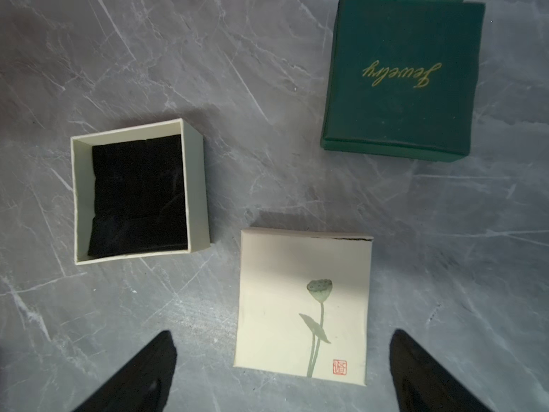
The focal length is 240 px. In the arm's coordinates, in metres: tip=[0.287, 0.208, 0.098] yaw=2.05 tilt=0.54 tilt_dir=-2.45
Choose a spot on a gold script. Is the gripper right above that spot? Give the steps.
Gold script: at (393, 73)
Spot straight below the gripper: (294, 295)
Offset right in the picture ≈ 0.059 m
Offset up in the picture ≈ 0.129 m
Picture right, in the arm's axes = (cos(yaw), sin(yaw)) = (cos(2.05), sin(2.05)) = (-0.461, 0.887)
Picture up, in the arm's axes = (-sin(yaw), cos(yaw)) = (-0.887, -0.461)
Move = offset right * picture right + offset up * picture up = 0.059 * (-0.461, 0.887) + 0.129 * (-0.887, -0.461) = (-0.142, -0.007) m
Target = tip + move = (0.287, 0.208) + (-0.142, -0.007) = (0.145, 0.201) m
Distance to move = sqrt((-0.142)^2 + (-0.007)^2) = 0.142 m
Lined up (within 0.02 m)? 0.142 >= 0.02, so no
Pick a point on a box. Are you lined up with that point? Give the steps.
Box: at (148, 133)
Spot straight below the gripper: (294, 295)
Offset right in the picture ≈ -0.106 m
Offset up in the picture ≈ 0.104 m
Picture right, in the arm's axes = (cos(yaw), sin(yaw)) = (cos(2.05), sin(2.05)) = (-0.461, 0.887)
Picture up, in the arm's axes = (-sin(yaw), cos(yaw)) = (-0.887, -0.461)
Move = offset right * picture right + offset up * picture up = -0.106 * (-0.461, 0.887) + 0.104 * (-0.887, -0.461) = (-0.043, -0.142) m
Target = tip + move = (0.287, 0.208) + (-0.043, -0.142) = (0.244, 0.066) m
Distance to move = sqrt((-0.043)^2 + (-0.142)^2) = 0.148 m
Lined up (within 0.02 m)? 0.148 >= 0.02, so no
